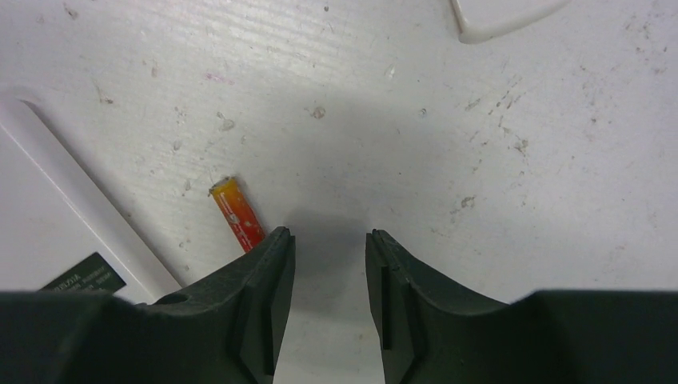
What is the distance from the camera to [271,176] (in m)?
0.146

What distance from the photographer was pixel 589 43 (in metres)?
0.144

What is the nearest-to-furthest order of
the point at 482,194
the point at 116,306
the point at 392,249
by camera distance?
the point at 116,306 < the point at 392,249 < the point at 482,194

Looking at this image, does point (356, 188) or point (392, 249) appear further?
point (356, 188)

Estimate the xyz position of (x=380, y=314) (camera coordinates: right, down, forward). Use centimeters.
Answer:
(1.4, 4.0, 11.4)

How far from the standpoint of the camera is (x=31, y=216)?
0.123 m

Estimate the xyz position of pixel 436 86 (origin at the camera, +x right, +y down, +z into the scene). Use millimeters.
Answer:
(41, -43, 143)

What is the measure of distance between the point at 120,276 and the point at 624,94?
224 mm

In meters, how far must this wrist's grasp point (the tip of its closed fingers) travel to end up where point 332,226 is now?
0.006

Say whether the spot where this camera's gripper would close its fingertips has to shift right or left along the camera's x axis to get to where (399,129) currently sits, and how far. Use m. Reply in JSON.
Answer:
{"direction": "right", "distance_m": 0.029}

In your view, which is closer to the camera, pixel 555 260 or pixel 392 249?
pixel 392 249

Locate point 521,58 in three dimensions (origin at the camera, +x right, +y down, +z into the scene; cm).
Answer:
(7.7, -5.6, 14.3)

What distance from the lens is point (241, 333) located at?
0.227 ft

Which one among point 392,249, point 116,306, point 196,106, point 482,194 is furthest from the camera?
point 482,194

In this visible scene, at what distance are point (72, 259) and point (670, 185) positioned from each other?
0.865 ft

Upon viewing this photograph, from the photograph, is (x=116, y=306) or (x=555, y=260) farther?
(x=555, y=260)

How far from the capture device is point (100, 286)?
0.434ft

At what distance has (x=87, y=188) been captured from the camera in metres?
0.132

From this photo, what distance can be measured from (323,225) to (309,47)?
74mm

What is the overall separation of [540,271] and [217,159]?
0.161 metres

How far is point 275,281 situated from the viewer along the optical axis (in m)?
0.108

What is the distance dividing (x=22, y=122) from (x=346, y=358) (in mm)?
167

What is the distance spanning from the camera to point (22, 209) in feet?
0.401

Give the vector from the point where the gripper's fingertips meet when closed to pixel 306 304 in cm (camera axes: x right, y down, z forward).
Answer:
(-1.1, 3.5, 1.4)

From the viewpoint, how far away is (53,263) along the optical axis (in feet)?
0.422

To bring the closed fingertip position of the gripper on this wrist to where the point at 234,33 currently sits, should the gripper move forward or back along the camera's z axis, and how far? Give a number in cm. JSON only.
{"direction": "back", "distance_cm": 1.8}
